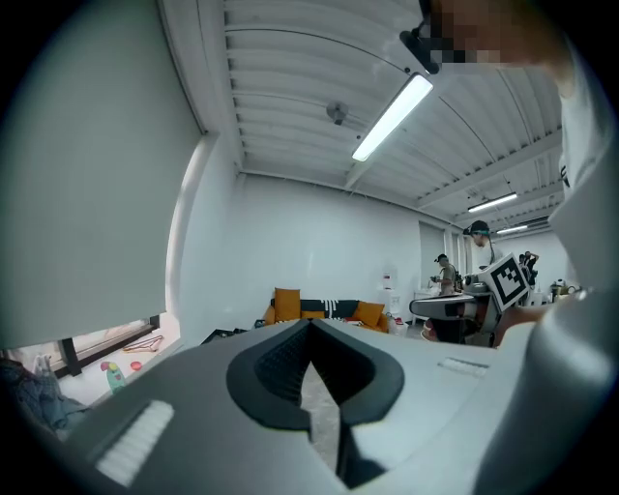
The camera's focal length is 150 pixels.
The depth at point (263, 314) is 7.1 ft.
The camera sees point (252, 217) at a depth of 7.7 ft.
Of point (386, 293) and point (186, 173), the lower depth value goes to point (186, 173).
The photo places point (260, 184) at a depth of 8.2 ft.
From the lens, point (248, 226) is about 7.6 ft away.
